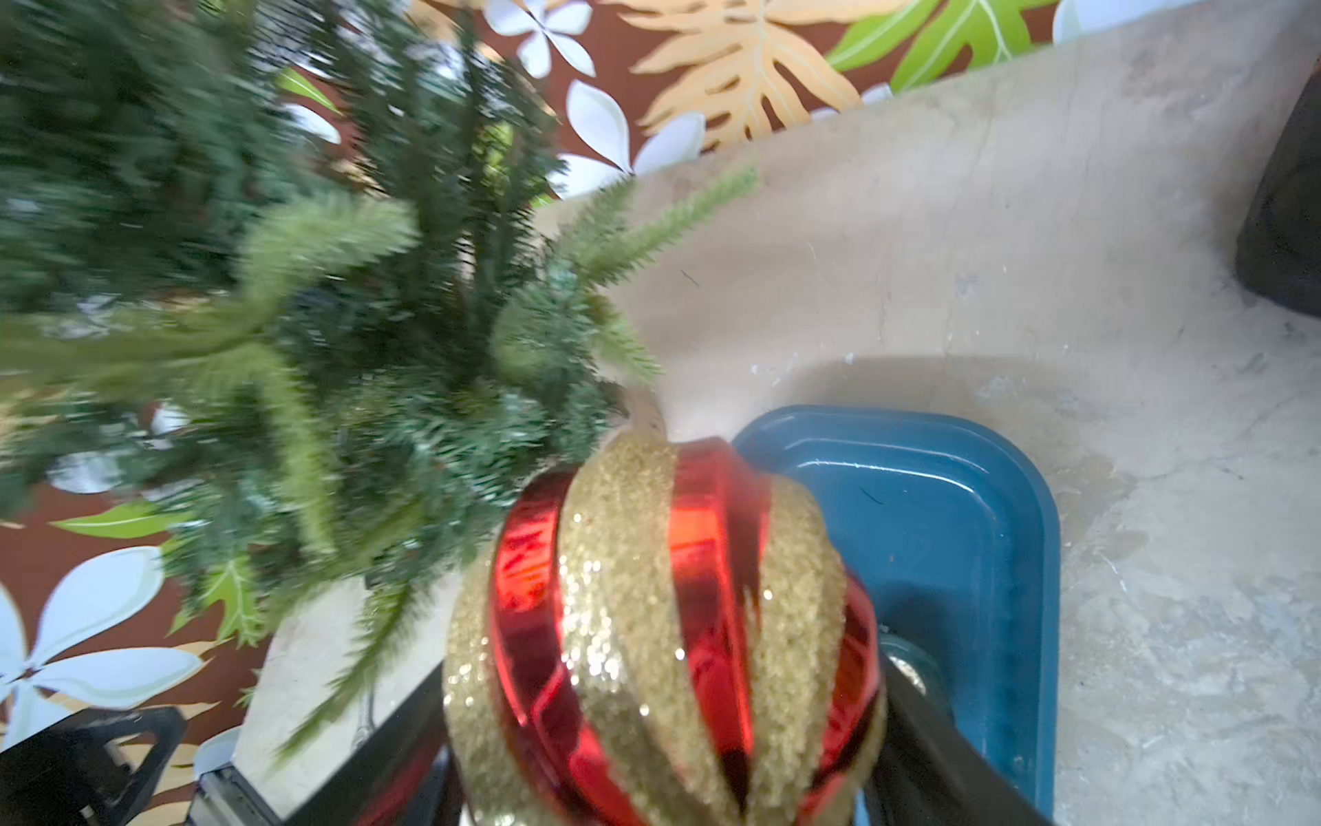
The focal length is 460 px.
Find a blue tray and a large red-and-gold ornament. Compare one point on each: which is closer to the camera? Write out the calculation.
Blue tray: pixel (938, 506), depth: about 27.8 cm
Large red-and-gold ornament: pixel (662, 666), depth: about 5.7 cm
Compare the depths: 5.7 < 27.8
Closer to the camera: large red-and-gold ornament
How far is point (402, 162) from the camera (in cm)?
17.6
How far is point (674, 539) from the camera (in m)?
0.066
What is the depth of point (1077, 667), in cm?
23.1
